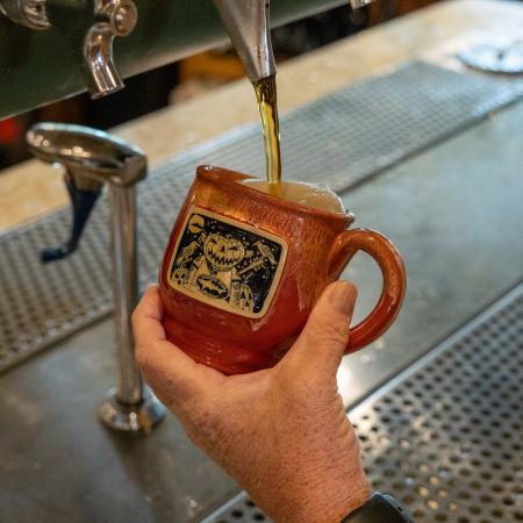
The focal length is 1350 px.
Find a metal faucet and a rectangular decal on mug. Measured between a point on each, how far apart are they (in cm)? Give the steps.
Metal faucet: pixel (85, 188), depth ~ 94.9 cm
Rectangular decal on mug: pixel (227, 264), depth ~ 72.3 cm
Difference in the image plane ~ 11.8 cm
Depth difference = 94.9 - 72.3 = 22.6 cm
Distance = sqrt(difference in the image plane**2 + depth difference**2) = sqrt(11.8**2 + 22.6**2) = 25.5 cm
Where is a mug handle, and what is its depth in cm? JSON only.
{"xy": [389, 281], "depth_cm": 72.1}
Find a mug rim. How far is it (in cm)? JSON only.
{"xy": [265, 196], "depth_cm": 71.8}
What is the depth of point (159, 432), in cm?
101.8
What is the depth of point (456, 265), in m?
1.259
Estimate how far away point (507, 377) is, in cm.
109.8
